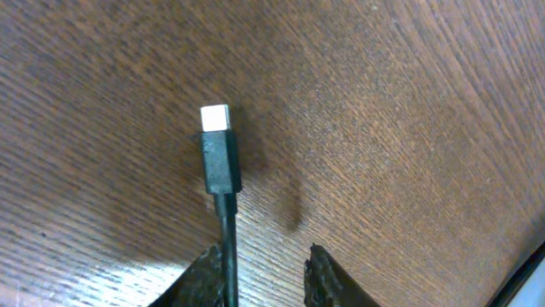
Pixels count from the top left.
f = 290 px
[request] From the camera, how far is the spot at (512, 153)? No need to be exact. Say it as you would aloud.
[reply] sixteen centimetres
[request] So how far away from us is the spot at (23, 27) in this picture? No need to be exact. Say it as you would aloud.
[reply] seven centimetres
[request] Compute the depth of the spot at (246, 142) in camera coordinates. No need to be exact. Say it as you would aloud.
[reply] ten centimetres
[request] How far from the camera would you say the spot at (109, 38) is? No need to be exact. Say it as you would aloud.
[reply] seven centimetres
